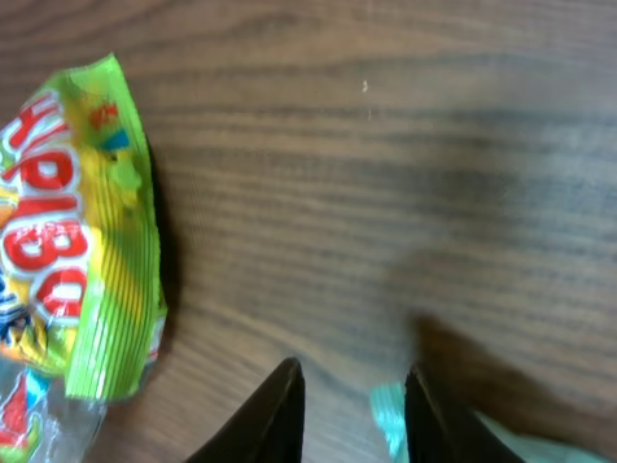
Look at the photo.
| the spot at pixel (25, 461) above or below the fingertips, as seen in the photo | below |
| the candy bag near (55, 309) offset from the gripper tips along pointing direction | 1.8 inches |
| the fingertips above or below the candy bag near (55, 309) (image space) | below |
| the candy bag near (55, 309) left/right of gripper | left |
